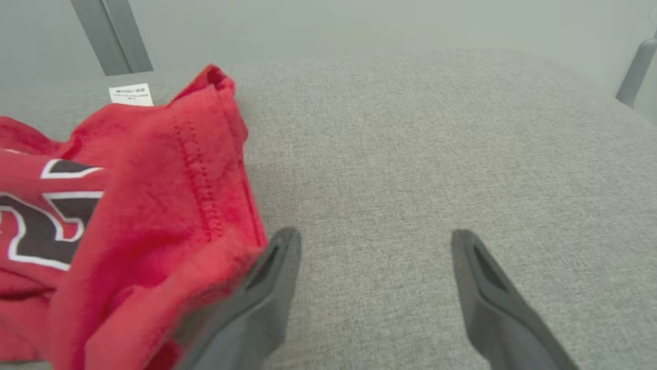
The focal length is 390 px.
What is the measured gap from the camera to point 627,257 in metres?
0.17

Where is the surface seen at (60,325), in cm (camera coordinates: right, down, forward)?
(-8.1, 4.3, 11.9)

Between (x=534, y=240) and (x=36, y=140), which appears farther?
(x=36, y=140)

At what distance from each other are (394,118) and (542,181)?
106mm

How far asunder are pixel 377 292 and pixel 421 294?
1.9 cm

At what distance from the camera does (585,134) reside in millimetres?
255

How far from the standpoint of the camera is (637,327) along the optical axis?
143mm

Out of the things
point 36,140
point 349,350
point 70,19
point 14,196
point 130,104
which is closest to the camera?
point 349,350

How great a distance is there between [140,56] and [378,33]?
38.7 cm

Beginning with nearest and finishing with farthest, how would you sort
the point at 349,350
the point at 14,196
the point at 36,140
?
the point at 349,350, the point at 14,196, the point at 36,140

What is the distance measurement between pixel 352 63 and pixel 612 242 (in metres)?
0.26

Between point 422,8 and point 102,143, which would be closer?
point 102,143

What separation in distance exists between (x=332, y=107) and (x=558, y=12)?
0.63m

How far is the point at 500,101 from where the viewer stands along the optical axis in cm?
29.1

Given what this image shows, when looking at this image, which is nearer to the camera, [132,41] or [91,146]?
[91,146]

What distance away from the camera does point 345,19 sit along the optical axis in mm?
645

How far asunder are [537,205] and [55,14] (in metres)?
0.69

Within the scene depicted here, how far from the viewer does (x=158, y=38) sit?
630mm

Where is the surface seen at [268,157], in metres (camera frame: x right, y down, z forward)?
(-0.036, -0.017, 0.238)

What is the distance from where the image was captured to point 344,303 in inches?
6.30

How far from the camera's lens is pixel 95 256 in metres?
0.12

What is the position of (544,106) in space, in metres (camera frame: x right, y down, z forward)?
(0.166, -0.061, 0.285)

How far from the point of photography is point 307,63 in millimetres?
359
